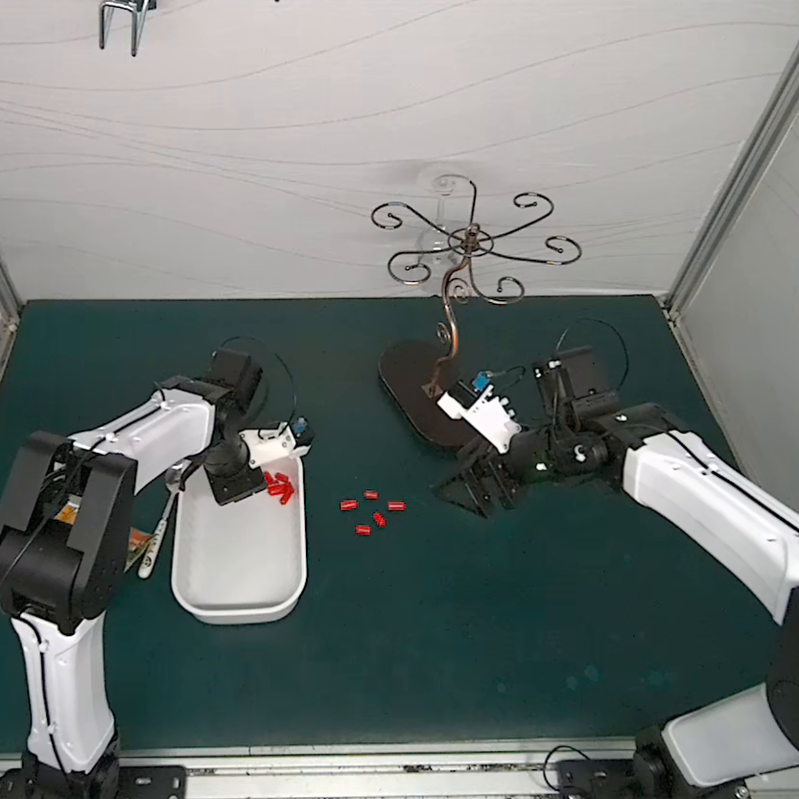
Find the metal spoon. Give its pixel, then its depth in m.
(144, 568), 0.916 m
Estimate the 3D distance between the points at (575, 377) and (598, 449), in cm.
8.8
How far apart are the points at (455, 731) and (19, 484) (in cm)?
57.0
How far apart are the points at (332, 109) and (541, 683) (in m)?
0.79
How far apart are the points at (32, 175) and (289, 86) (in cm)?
42.3
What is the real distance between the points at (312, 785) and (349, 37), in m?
0.90
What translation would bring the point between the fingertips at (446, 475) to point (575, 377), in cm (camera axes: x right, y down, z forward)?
9.9, -12.1, -15.8
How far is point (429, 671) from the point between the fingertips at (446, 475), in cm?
24.0
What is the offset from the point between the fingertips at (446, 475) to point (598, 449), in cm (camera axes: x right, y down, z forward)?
9.8, -5.7, -21.8
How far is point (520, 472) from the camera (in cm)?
75.6
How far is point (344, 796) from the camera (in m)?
0.77
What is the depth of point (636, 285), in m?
1.25
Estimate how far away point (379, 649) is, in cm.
87.0
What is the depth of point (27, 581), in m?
0.53
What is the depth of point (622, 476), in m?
0.62
